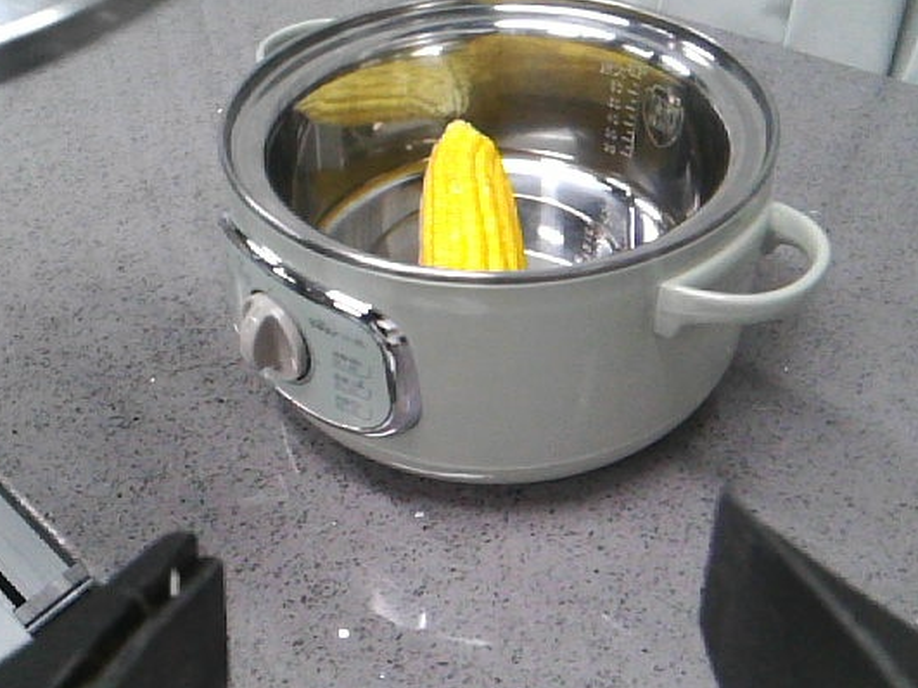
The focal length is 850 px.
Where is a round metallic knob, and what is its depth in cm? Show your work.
Pixel: (272, 346)
Edge pixels: (244, 313), (305, 374)
Size in pixels = sqrt((305 - 244)**2 + (374 - 313)**2) = 86 px
Physical size ~ 3.5 cm
Distance from the camera = focal length * physical size / size in pixels = 850 * 3.5 / 86 = 34.6 cm
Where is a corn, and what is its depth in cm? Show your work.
Pixel: (469, 208)
Edge pixels: (422, 195), (512, 195)
Size in pixels = 512 - 422 = 90 px
Physical size ~ 4.3 cm
Distance from the camera = focal length * physical size / size in pixels = 850 * 4.3 / 90 = 40.6 cm
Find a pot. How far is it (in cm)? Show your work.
Pixel: (541, 372)
Edge pixels: (231, 276), (770, 199)
Size in pixels = sqrt((770 - 231)**2 + (276 - 199)**2) = 544 px
Physical size ~ 21.8 cm
Distance from the camera = focal length * physical size / size in pixels = 850 * 21.8 / 544 = 34.1 cm
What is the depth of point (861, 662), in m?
0.077
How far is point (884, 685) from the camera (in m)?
0.074
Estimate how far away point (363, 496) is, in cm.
39.2
